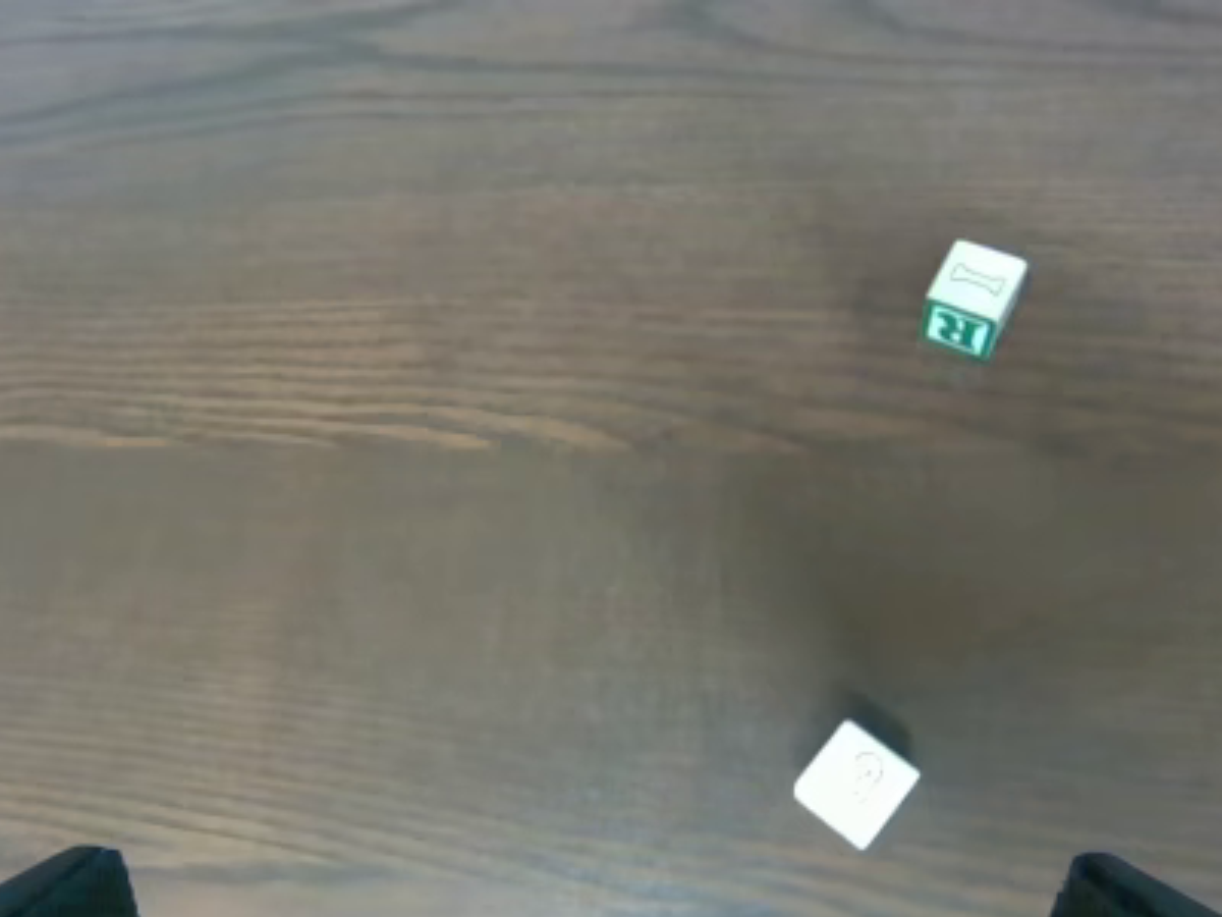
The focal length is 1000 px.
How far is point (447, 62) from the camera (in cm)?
52.9
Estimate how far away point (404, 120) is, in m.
0.519
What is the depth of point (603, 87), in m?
0.502
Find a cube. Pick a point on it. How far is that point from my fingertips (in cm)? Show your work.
Where the fingertips would meet: pixel (573, 902), depth ≈ 9.5 cm
Cube: pixel (979, 285), depth ≈ 38.6 cm
Forward = object depth - fingertip depth = 38.6 - 9.5 = 29.1 cm
Right of the fingertips ≈ 15.5 cm
Down from the fingertips ≈ -13.7 cm
Straight-line distance = sqrt(forward^2 + right^2 + down^2) = sqrt(29.1^2 + 15.5^2 + (-13.7)^2) = 35.7 cm
